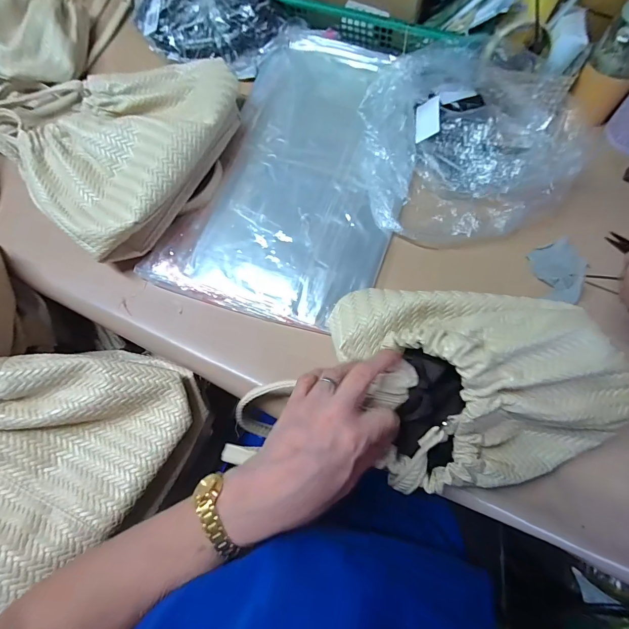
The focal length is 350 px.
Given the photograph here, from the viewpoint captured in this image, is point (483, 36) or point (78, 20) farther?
point (78, 20)

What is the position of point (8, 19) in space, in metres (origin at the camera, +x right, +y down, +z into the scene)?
(-0.499, -0.480, 0.566)

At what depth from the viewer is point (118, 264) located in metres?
0.454

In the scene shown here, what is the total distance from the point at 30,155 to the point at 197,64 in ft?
0.858

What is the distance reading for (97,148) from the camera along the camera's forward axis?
1.466 feet

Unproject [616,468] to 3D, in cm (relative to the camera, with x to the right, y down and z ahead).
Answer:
(29.3, 14.9, 33.7)

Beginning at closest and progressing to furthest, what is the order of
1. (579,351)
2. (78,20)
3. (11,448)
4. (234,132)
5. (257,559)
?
(257,559) < (579,351) < (11,448) < (234,132) < (78,20)

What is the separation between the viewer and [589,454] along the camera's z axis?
13.40 inches

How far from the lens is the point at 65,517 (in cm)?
33.3

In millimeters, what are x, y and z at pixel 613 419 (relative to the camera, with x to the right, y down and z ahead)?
(270, 95, 313)

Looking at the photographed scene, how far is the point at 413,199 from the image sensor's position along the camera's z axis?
0.482 meters

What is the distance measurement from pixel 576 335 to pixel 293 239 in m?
0.315

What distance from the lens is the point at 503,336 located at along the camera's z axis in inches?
11.83

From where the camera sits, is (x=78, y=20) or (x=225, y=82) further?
(x=78, y=20)

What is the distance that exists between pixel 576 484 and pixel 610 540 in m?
0.055

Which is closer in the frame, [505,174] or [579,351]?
[579,351]

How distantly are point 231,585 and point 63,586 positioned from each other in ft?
0.475

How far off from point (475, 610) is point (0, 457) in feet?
1.471

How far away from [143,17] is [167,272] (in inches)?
18.82

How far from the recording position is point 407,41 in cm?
51.4

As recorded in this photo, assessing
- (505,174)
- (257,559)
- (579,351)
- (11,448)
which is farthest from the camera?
(505,174)

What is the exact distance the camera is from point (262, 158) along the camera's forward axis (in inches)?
19.77

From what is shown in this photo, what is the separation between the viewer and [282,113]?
0.526 metres
